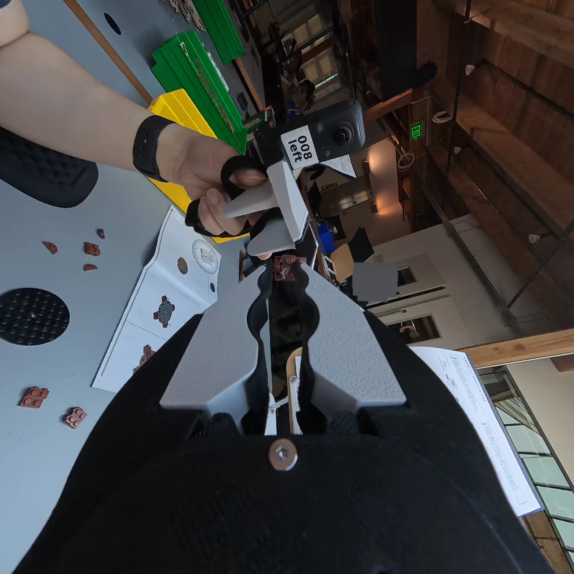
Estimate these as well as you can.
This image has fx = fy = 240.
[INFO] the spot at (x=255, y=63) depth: 194 centimeters
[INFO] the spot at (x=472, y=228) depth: 473 centimeters
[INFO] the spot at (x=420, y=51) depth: 403 centimeters
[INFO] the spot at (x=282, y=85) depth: 435 centimeters
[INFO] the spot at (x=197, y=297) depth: 51 centimeters
